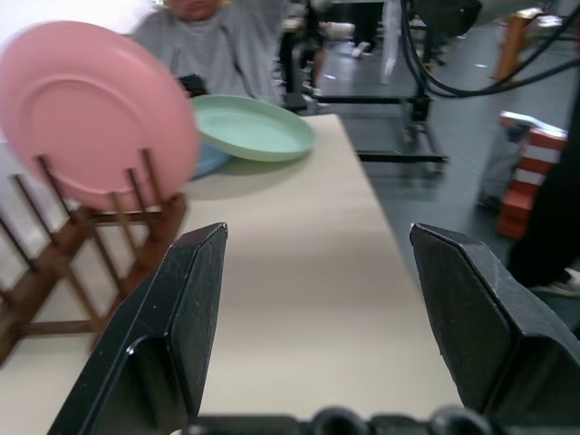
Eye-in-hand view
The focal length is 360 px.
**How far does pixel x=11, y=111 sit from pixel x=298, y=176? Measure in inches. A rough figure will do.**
12 in.

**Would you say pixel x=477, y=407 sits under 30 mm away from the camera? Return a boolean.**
False

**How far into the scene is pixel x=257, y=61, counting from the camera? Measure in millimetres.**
946 mm.

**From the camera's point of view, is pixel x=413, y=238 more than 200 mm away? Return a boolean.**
False

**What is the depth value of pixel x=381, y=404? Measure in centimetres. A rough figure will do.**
22 cm.

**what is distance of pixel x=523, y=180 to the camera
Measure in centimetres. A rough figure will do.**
127 cm.

